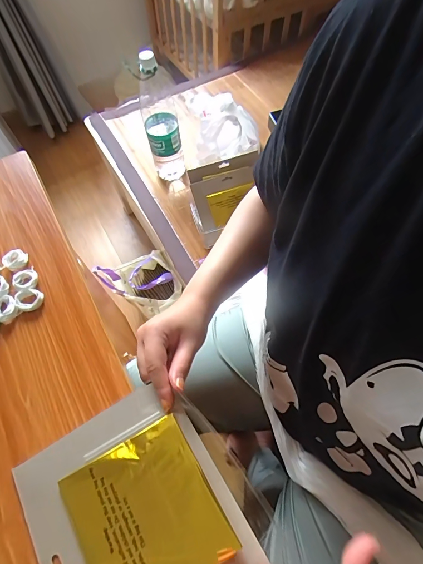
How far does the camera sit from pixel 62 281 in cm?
39.4

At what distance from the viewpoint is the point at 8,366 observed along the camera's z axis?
0.346 metres

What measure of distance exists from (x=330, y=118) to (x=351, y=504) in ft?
1.564

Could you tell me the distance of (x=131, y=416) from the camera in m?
0.317

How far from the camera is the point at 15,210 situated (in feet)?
1.472

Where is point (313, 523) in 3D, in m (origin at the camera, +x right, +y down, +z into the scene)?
(0.143, 0.339, 0.446)

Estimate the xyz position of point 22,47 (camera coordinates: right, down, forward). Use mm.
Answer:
(-795, -987, 1336)

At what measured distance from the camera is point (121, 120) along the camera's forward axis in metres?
1.055

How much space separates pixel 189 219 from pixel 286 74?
2.391 ft

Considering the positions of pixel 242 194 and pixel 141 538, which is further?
pixel 242 194

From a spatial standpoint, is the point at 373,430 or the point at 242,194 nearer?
the point at 373,430

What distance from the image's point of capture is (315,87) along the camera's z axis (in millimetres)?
244

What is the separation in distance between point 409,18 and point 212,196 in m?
0.642

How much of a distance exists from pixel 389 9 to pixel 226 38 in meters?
1.150

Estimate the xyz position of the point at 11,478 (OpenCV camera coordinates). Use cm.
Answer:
(-19.0, 18.6, 30.2)

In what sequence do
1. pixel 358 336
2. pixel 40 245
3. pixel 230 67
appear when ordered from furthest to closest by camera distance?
pixel 230 67 → pixel 40 245 → pixel 358 336

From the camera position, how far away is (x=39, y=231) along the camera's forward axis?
0.430 m

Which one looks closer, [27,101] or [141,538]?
[141,538]

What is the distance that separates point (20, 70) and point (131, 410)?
169.1 centimetres

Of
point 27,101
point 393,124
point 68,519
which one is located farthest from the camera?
point 27,101

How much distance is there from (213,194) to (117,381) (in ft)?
1.951

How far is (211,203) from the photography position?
82.4 cm

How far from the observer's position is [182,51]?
4.422ft
